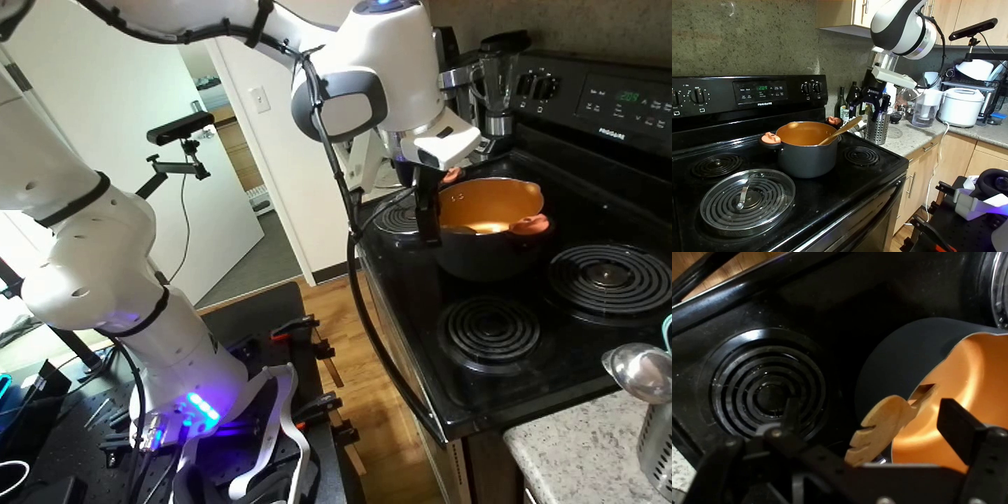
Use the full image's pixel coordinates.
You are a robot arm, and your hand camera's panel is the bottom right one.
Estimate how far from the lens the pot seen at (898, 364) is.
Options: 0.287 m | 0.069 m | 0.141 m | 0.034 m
0.287 m

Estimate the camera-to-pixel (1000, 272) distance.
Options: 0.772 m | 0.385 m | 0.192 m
0.385 m

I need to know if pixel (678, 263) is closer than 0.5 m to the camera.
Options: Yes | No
No

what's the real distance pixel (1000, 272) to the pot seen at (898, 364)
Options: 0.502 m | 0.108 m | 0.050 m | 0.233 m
0.233 m

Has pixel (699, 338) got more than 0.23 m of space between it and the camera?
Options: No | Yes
Yes

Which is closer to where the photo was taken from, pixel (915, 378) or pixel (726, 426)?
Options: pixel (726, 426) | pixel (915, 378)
pixel (915, 378)

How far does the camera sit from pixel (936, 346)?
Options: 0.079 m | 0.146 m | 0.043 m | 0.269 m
0.269 m

